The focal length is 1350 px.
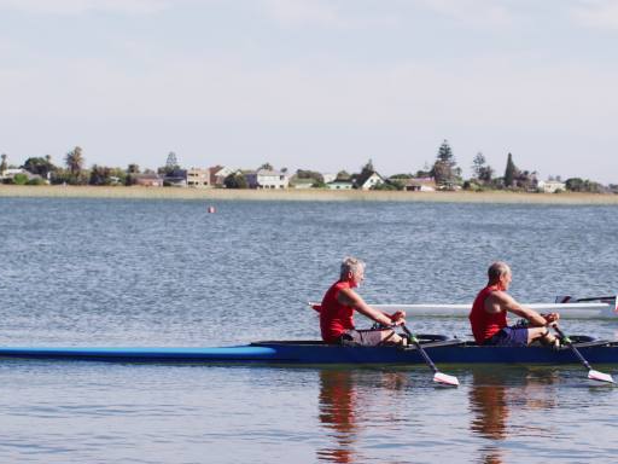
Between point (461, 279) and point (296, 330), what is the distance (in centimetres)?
1554

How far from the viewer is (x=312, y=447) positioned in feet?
42.1

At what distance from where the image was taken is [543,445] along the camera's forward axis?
1300 centimetres

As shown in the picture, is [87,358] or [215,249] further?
[215,249]

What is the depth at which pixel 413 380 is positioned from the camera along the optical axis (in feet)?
55.2

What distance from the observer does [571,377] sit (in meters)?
17.2

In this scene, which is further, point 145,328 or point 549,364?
point 145,328

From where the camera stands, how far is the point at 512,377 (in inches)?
669

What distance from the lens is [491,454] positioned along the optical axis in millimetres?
12519

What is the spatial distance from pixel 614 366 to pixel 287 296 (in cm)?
1525

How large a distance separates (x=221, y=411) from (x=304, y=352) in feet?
9.43

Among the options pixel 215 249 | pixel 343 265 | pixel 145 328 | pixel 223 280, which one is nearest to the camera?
pixel 343 265

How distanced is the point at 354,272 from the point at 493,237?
187ft

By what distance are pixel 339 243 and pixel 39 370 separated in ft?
151

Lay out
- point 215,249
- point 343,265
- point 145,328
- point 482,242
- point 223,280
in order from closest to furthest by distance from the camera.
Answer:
1. point 343,265
2. point 145,328
3. point 223,280
4. point 215,249
5. point 482,242

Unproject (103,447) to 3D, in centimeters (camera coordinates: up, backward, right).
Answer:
(-203, -1273, -194)

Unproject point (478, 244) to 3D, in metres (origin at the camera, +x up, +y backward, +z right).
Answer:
(-0.60, -63.34, 7.98)

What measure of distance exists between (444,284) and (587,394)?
21522 millimetres

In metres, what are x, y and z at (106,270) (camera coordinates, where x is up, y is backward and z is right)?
(-1.13, -40.27, -6.02)

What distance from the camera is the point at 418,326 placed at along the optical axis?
81.3 feet

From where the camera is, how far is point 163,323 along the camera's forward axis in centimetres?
2535

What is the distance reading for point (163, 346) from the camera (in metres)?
21.5
